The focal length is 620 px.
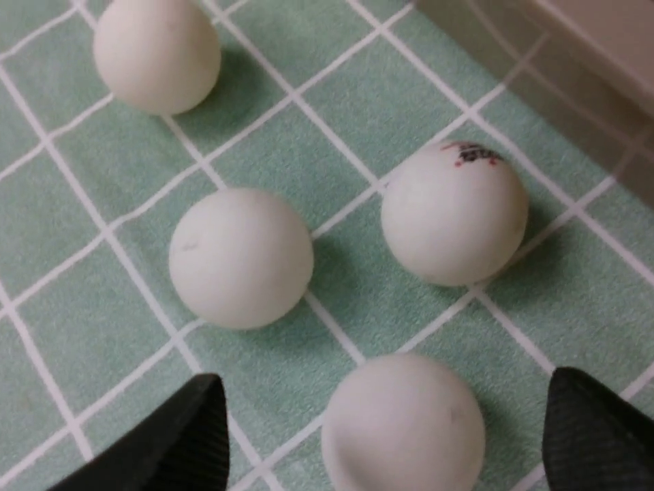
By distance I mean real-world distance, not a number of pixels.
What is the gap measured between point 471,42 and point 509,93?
0.021 metres

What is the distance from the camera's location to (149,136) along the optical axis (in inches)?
8.72

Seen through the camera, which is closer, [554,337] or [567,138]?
[554,337]

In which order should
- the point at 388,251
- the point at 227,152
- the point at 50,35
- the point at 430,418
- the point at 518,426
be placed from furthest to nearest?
the point at 50,35 > the point at 227,152 > the point at 388,251 > the point at 518,426 > the point at 430,418

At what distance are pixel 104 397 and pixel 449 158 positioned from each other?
0.405 ft

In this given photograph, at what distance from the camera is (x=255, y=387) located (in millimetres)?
182

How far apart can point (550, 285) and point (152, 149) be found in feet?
0.458

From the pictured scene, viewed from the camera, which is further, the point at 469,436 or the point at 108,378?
the point at 108,378

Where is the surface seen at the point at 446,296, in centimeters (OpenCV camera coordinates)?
(3.6, 1.5, 18.2)

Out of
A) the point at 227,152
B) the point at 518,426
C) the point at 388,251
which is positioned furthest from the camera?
the point at 227,152

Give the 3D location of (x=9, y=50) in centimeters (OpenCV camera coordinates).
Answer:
(-12.3, -7.5, 24.9)

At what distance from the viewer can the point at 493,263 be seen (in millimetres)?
158

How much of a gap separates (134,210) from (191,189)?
0.020 meters

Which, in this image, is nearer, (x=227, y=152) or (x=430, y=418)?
(x=430, y=418)

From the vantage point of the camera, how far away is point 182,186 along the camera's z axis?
211 mm

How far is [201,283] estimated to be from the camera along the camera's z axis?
0.159 metres

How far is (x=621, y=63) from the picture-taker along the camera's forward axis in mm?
97

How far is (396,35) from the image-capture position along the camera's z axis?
21.9cm

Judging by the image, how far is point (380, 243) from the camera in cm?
19.1

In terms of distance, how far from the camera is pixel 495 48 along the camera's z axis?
19.0 cm

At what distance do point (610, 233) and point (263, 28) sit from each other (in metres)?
0.141

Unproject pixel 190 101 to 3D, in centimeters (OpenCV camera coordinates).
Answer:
(-4.4, -4.7, 20.6)

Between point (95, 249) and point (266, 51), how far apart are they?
3.60 inches
